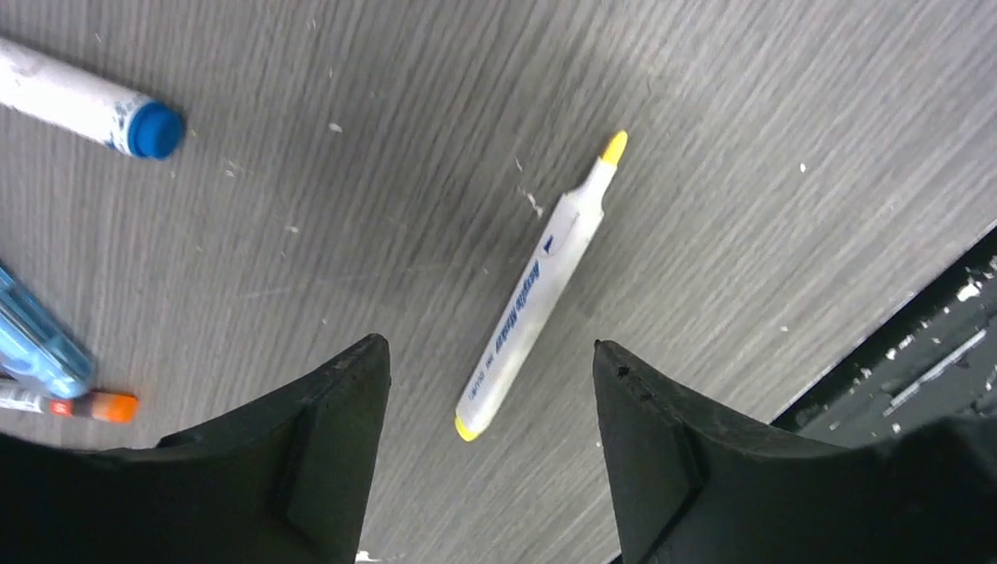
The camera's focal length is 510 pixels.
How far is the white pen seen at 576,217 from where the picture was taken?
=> Around 5 in
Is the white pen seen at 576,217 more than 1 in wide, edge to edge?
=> No
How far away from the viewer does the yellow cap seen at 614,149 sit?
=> Around 5 in
